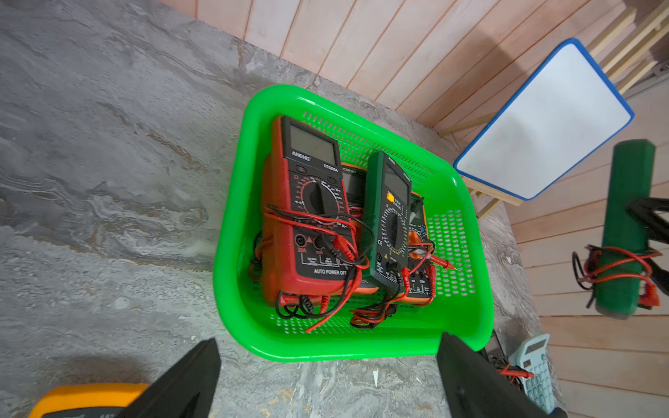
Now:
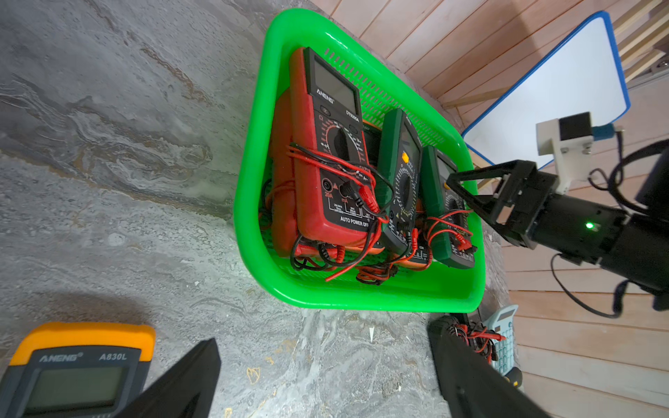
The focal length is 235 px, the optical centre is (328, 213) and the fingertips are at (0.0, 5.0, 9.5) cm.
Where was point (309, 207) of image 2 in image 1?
[283, 262]
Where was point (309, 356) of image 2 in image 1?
[307, 405]
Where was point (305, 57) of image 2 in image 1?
[282, 124]
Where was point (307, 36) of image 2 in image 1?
[283, 106]
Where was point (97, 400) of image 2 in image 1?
out of view
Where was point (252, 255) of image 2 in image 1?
[228, 315]
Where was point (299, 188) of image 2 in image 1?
[276, 245]
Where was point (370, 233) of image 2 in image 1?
[349, 281]
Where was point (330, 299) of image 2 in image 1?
[310, 351]
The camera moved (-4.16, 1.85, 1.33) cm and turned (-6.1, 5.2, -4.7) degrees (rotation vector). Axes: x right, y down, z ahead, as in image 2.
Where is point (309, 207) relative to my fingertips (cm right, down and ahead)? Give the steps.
In image 1: (283, 262)
Lens distortion: small
Corrected for the turn = (283, 262) rotated by (6.1, -5.2, 4.7) degrees = (258, 232)
Disparity in x = 258 - 309 = -51 px
Pixels from centre = 258 - 328 = -70 px
Depth = (focal length * move right - pixels from centre * move ahead) / disparity = (235 * (-4.16) - (-70) * 1.33) / (-51) = (-977.6 - (-93.1)) / (-51) = -884.5 / (-51) = 17.3 cm
Right of the camera = (x - centre x) * depth / focal length = (309 - 328) * 17.3 / 235 = -1.4 cm
Down from the camera = (y - centre y) * depth / focal length = (207 - 213) * 17.3 / 235 = -0.4 cm
Offset = (right, down, depth) - fingertips = (-1.4, -0.4, 17.3) - (0.0, 5.0, 9.5) = (-1.4, -5.4, 7.8) cm
Between the fingers? no
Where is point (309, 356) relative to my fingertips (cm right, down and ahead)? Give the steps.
In image 1: (307, 405)
Lens distortion: small
Corrected for the turn = (307, 405) rotated by (6.1, -5.2, 4.7) degrees = (274, 366)
Disparity in x = 274 - 309 = -35 px
Pixels from centre = 274 - 328 = -54 px
Depth = (focal length * move right - pixels from centre * move ahead) / disparity = (235 * (-4.16) - (-54) * 1.33) / (-35) = (-977.6 - (-71.82)) / (-35) = -905.78 / (-35) = 25.9 cm
Right of the camera ~ -2.1 cm
Down from the camera ~ 14.7 cm
Offset = (right, down, depth) - fingertips = (-2.1, 14.7, 25.9) - (0.0, 5.0, 9.5) = (-2.1, 9.7, 16.4) cm
Between the fingers? no
